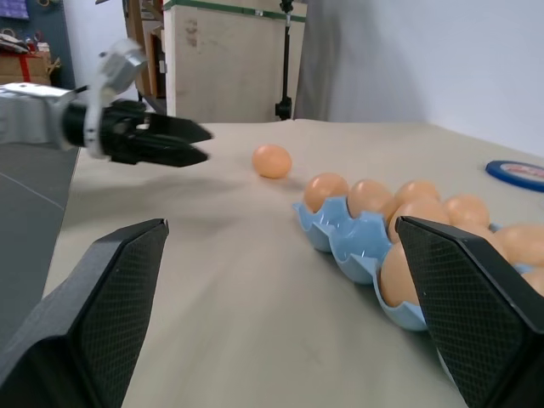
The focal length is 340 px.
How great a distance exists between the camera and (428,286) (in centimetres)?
8.5

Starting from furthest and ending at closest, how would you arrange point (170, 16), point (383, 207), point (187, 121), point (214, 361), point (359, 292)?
point (170, 16) → point (187, 121) → point (383, 207) → point (359, 292) → point (214, 361)

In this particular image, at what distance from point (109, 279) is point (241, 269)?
187 mm

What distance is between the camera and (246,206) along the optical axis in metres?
0.345

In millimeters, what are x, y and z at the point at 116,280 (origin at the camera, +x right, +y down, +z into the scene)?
(-31, 16, 68)

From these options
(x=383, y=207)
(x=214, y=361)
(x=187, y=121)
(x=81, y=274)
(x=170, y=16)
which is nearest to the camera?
(x=81, y=274)

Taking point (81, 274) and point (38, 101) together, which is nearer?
point (81, 274)

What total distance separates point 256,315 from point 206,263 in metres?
0.065

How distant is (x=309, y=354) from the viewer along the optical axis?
18.4 centimetres

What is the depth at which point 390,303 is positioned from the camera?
197 mm

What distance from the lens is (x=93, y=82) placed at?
0.315m

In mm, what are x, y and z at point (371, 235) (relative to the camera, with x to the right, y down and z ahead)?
(79, 26, 257)

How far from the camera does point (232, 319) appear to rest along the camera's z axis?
20.4 centimetres

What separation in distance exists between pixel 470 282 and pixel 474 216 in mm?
233

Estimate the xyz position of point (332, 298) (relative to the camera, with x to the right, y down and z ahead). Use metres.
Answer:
(0.044, 0.066, 0.228)

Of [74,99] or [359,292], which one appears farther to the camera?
[74,99]

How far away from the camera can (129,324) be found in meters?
0.073

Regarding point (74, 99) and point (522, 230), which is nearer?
point (522, 230)

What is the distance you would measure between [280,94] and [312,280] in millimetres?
1063

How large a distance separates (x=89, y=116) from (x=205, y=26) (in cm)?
81.5

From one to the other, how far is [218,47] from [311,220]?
3.029 ft

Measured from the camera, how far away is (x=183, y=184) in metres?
0.385

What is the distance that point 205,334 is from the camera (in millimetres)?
192
